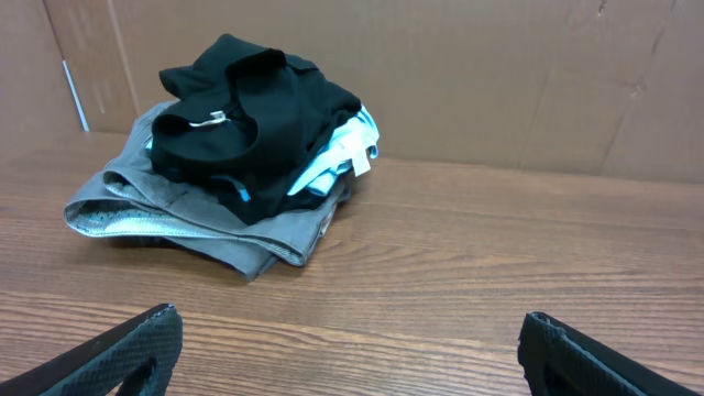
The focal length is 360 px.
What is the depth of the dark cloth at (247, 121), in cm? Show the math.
Actual span ~ 15.7 cm
Endpoints: (218, 196), (276, 50)
Span in pixels = sqrt((276 - 218)**2 + (196 - 50)**2) = 157 px
Distance = focal length * actual span / span in pixels = 360 * 15.7 / 157 = 36.0 cm
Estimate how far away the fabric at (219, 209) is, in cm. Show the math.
Actual span ~ 20.9 cm
Endpoints: (111, 161), (311, 251)
Span in pixels = sqrt((311 - 111)**2 + (251 - 161)**2) = 219 px
Distance = focal length * actual span / span in pixels = 360 * 20.9 / 219 = 34.4 cm
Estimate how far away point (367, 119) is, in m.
0.479
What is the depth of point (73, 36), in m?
0.564
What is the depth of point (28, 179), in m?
0.484
